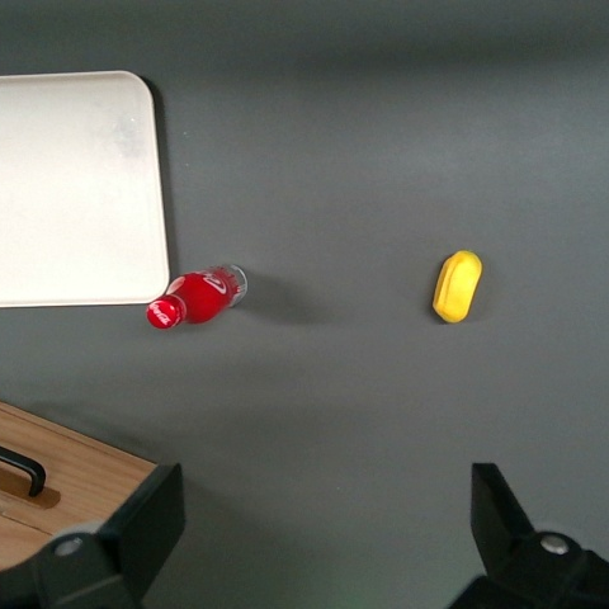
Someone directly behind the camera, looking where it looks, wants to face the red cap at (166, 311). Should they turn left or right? left
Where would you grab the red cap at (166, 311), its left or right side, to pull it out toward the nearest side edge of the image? left
